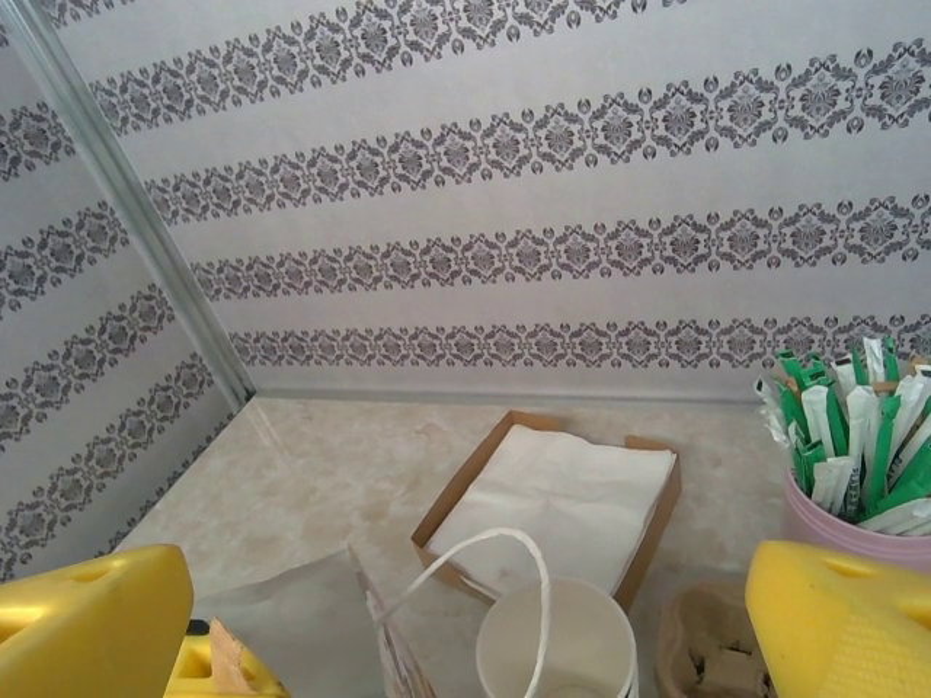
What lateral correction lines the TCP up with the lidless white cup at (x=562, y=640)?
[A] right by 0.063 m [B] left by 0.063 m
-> [A] right by 0.063 m
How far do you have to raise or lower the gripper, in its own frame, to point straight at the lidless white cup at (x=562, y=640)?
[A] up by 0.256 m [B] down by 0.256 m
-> [B] down by 0.256 m
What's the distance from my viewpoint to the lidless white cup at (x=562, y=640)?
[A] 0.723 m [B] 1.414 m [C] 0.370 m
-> [C] 0.370 m
